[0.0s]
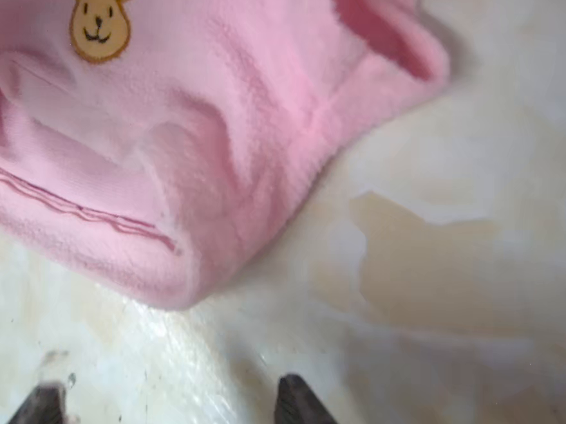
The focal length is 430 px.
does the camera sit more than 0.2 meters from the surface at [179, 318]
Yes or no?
no
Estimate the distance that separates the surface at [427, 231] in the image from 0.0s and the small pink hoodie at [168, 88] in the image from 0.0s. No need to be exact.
0.08 meters
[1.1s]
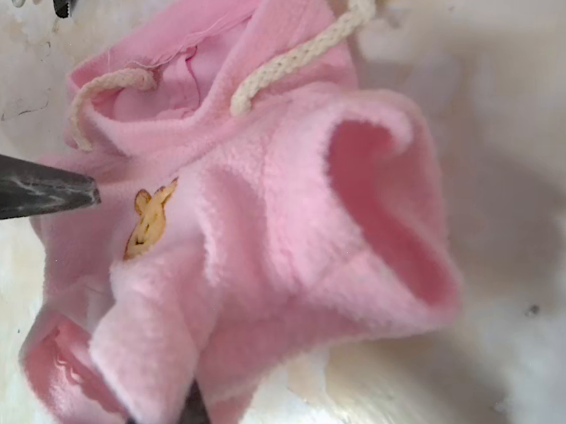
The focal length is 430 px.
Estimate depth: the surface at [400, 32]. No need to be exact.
0.14 meters
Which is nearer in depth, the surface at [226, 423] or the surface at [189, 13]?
the surface at [226, 423]
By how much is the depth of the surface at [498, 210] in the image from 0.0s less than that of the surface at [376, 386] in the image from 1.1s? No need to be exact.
0.02 meters
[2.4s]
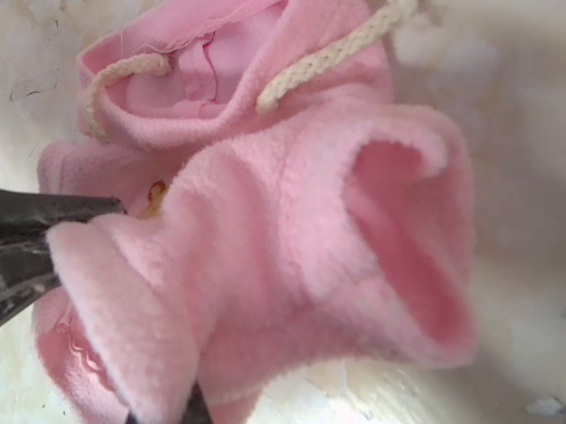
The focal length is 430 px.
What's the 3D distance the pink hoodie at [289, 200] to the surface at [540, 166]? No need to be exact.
0.06 meters
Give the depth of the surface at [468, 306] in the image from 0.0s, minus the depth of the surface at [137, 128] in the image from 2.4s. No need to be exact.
-0.03 meters
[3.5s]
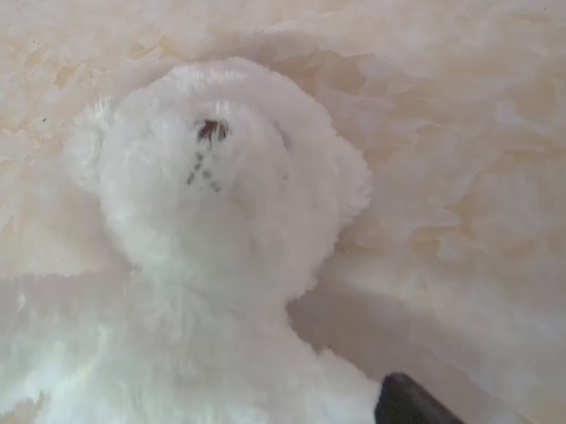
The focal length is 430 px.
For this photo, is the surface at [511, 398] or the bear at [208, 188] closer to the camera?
the bear at [208, 188]
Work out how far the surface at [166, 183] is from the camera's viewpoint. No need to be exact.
0.16 meters
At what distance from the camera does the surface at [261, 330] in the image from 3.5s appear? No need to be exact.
0.18 meters
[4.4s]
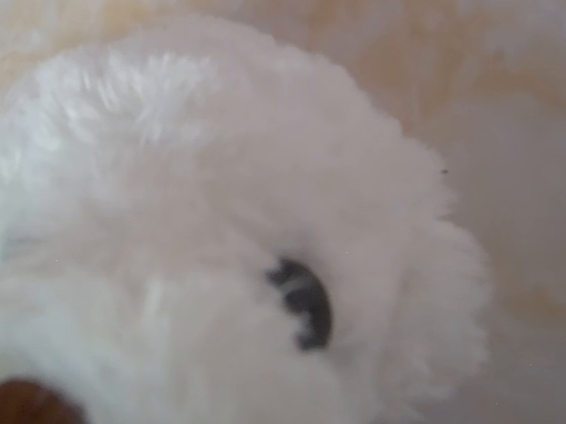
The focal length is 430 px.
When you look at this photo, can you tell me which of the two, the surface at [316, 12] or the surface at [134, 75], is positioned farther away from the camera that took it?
the surface at [316, 12]
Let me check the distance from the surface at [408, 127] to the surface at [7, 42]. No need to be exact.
0.17 meters
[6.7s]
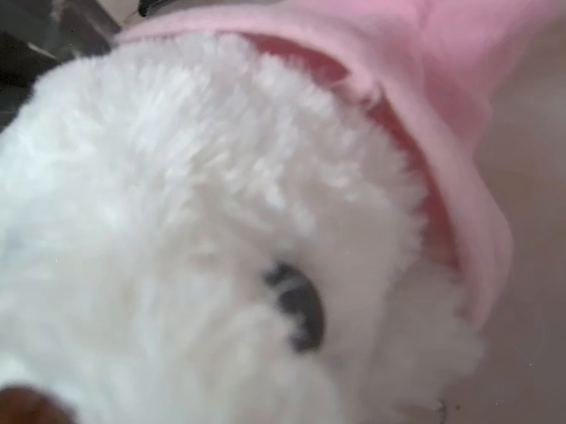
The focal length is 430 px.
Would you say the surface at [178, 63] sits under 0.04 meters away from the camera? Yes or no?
no
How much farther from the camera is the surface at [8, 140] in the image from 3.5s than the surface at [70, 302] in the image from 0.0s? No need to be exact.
0.14 meters
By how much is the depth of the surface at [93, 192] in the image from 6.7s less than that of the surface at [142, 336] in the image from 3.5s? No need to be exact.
0.10 meters
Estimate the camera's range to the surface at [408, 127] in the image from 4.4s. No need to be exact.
0.14 meters
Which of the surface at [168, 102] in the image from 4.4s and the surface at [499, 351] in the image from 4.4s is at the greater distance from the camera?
the surface at [499, 351] in the image from 4.4s
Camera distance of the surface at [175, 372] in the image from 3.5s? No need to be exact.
0.16 meters
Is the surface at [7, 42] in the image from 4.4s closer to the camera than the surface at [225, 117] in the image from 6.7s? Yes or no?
no
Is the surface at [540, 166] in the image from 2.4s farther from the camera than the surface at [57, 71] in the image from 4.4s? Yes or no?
yes
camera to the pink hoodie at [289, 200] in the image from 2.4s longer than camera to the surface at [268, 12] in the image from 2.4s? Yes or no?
no
